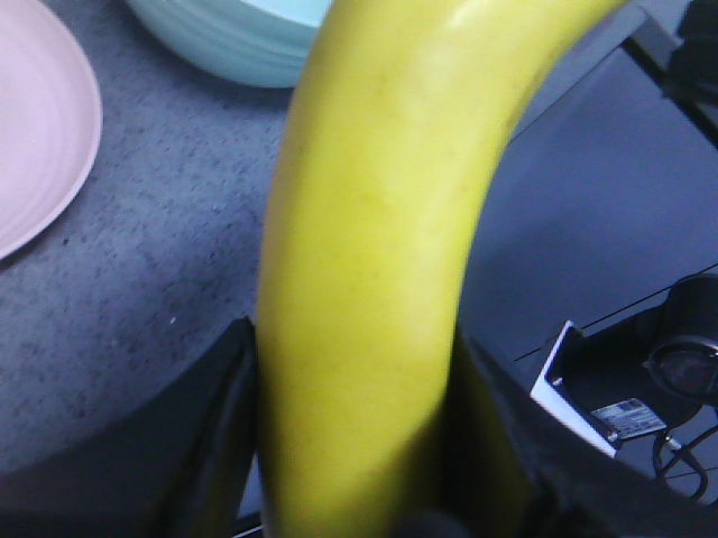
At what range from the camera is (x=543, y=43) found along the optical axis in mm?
95

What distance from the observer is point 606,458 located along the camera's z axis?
7.5cm

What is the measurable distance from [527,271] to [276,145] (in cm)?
89.0

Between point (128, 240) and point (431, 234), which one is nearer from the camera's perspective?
point (431, 234)

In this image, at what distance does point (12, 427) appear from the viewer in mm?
221

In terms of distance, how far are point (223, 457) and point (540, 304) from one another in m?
1.16

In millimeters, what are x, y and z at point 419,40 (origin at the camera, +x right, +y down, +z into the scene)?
(9, -32, 86)

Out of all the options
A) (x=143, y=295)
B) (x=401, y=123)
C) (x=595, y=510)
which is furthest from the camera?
(x=143, y=295)

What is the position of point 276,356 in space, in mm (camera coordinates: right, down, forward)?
(-15, 20, 99)

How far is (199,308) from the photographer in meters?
0.28

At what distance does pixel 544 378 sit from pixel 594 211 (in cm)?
59.4

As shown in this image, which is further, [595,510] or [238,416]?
[238,416]

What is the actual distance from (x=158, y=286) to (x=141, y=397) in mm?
55

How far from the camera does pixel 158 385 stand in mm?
254

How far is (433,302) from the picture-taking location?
9.6cm

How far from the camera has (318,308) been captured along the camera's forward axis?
0.09 meters

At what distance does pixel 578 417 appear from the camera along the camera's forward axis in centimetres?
47.4

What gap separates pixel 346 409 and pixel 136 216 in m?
0.23

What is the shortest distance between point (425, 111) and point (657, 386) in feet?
1.40

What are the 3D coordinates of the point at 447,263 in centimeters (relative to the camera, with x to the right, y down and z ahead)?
(1.5, 0.3, 9.6)

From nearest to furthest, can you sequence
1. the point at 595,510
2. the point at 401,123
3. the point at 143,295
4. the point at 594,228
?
the point at 595,510
the point at 401,123
the point at 143,295
the point at 594,228

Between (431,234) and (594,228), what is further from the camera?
(594,228)

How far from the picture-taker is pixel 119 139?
0.31 m
